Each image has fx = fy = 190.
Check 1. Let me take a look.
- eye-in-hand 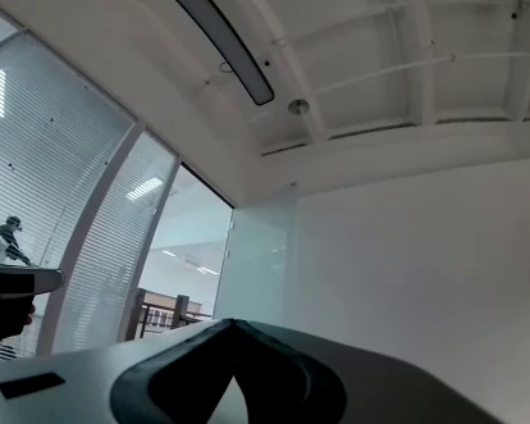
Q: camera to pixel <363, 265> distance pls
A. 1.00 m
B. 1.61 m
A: B
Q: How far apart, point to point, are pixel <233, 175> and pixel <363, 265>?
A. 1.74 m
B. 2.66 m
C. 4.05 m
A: A
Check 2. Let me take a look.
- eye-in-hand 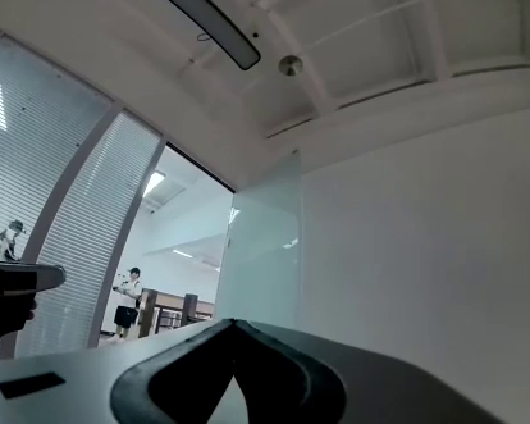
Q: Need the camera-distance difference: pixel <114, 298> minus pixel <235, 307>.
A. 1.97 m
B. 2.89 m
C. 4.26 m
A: A
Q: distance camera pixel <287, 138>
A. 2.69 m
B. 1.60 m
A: A
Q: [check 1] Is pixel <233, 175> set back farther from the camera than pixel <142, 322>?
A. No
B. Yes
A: A
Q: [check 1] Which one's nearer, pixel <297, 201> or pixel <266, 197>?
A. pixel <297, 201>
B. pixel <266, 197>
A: A
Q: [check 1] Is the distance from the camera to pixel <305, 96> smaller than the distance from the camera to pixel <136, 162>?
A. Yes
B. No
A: B
